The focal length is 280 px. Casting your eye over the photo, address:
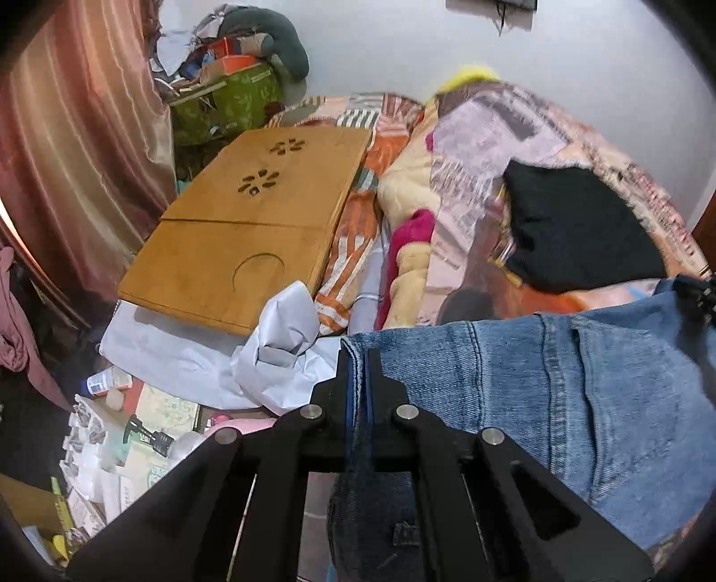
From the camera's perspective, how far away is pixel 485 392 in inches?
4.95

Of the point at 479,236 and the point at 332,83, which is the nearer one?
the point at 479,236

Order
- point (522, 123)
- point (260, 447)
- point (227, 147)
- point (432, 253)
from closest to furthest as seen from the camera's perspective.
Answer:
point (260, 447)
point (432, 253)
point (522, 123)
point (227, 147)

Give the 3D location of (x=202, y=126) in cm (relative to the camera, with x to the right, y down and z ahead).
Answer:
(-74.0, -76.2, 97.0)

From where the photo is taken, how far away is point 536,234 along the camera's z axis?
26.8cm

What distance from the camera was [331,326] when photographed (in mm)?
332

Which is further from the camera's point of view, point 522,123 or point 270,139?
point 270,139

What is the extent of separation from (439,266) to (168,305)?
0.33 meters

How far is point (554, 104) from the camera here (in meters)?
0.45

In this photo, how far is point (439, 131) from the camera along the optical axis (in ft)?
1.53

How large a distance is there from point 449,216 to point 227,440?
0.928 feet

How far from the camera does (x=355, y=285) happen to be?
352 millimetres

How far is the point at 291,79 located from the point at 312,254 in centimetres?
132.0

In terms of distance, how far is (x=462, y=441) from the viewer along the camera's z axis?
0.207 feet

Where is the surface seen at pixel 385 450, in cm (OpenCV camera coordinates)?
(0.7, 4.2, 6.2)

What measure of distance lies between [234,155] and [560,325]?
616mm

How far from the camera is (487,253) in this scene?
0.27 metres
